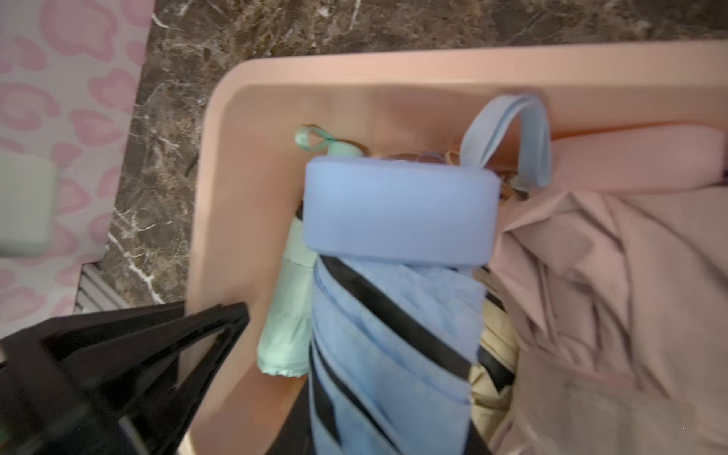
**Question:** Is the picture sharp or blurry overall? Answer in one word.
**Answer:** Blurry

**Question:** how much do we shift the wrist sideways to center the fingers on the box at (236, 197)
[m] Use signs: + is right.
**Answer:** -0.078

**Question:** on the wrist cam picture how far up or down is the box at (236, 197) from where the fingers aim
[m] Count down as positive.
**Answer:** -0.036

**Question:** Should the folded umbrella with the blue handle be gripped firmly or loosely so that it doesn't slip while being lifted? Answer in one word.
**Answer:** Firmly

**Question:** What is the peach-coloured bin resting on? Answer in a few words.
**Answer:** A brown marbled surface

